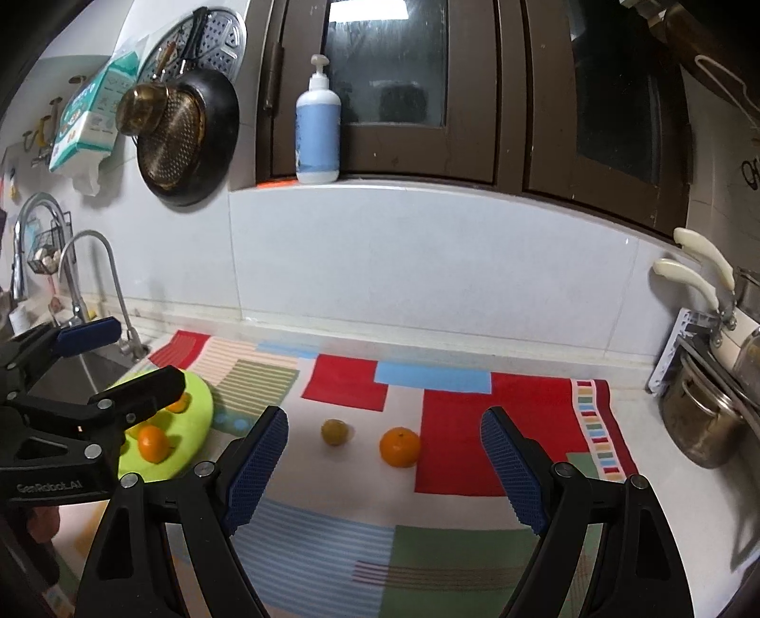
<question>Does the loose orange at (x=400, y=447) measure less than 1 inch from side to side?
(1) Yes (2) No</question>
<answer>2</answer>
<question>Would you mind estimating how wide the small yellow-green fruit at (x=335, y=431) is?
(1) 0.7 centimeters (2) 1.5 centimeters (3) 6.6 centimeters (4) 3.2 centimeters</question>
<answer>4</answer>
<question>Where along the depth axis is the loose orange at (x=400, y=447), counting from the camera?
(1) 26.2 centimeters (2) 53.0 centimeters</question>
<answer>1</answer>
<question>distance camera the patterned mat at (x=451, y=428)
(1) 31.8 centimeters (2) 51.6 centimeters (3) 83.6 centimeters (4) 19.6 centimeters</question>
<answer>1</answer>
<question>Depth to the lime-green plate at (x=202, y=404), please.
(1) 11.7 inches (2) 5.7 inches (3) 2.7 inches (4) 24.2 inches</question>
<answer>1</answer>
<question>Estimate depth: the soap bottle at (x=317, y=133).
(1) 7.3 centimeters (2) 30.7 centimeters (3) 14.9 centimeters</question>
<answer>2</answer>
